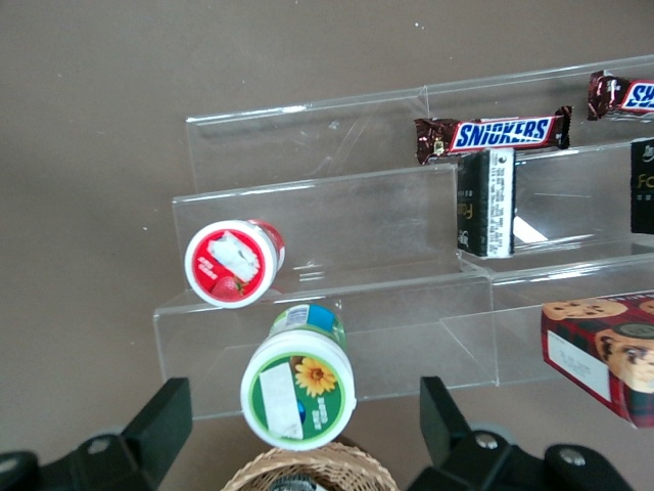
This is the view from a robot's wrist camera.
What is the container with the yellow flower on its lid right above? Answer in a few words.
A wicker basket
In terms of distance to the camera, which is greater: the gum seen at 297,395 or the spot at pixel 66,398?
spot at pixel 66,398
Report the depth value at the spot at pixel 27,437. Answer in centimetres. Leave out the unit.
42.8
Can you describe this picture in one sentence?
A clear tiered plastic stand holds round white-lidded containers, dark-wrapped candy bars and small boxes, with a wicker basket and black gripper fingers at the bottom edge.
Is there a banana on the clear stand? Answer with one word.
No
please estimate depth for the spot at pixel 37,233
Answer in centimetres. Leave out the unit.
41.0
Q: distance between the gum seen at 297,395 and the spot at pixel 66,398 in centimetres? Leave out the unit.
37.6
